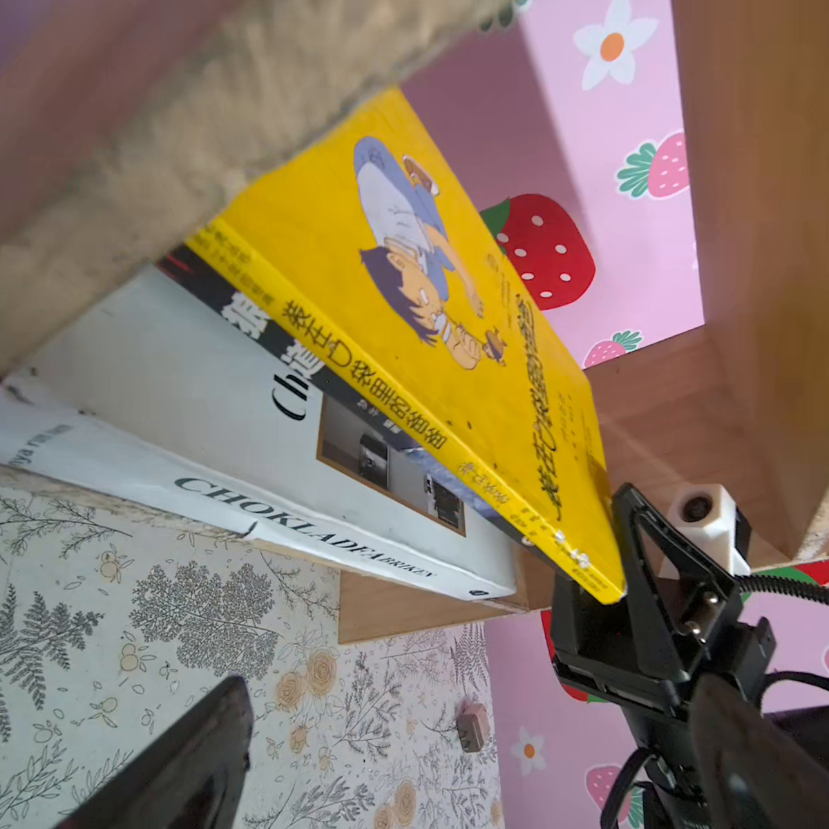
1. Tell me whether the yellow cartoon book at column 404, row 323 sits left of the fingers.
yes
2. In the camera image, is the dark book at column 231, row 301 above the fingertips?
Yes.
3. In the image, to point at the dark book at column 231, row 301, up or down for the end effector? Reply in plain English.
Needs to go up.
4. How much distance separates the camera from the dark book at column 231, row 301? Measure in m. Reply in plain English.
Estimated at 0.098 m.
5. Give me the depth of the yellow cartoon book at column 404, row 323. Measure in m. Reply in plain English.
Maybe 0.134 m.
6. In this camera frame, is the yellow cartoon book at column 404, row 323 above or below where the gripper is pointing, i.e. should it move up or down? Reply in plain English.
Up in the wrist-cam view.
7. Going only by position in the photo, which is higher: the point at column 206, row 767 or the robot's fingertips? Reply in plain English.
In the photo, the robot's fingertips appear higher than the point at column 206, row 767.
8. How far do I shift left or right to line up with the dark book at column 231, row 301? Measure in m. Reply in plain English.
Something like 0.050 m left.
